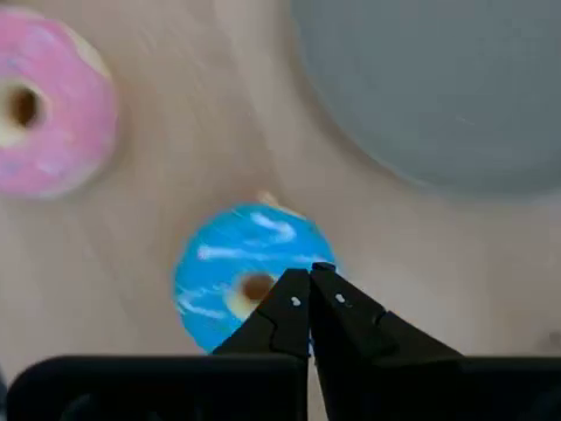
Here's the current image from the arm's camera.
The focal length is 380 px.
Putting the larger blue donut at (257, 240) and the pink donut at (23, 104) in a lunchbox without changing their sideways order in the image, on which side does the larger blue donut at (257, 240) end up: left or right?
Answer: right
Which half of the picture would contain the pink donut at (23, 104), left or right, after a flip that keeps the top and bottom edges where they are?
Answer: right
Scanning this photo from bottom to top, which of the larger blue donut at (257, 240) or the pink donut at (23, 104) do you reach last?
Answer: the pink donut
